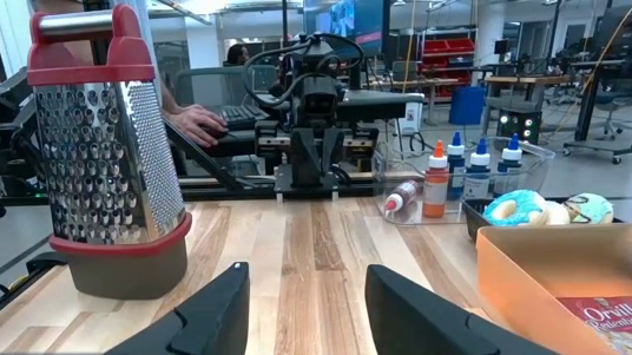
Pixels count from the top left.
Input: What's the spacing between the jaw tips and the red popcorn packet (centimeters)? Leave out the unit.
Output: 39.9
